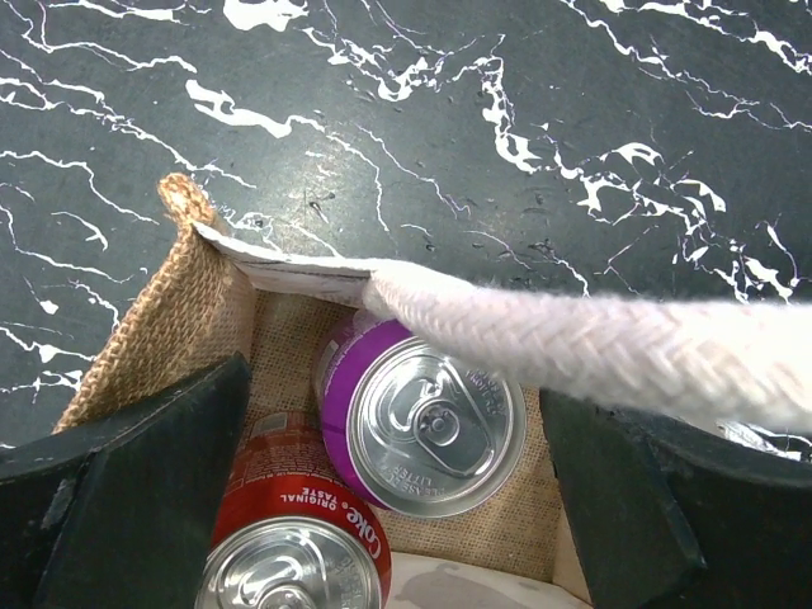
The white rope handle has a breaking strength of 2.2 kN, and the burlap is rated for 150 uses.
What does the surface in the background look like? Black marble with white veins
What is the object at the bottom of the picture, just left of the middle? A red Coke can
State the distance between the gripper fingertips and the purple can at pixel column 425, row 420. Measured from the fingertips, the purple can at pixel column 425, row 420 is 1.8cm away.
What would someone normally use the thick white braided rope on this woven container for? Carrying it as a handle
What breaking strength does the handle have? The handle has a breaking strength of 2.2 kN.
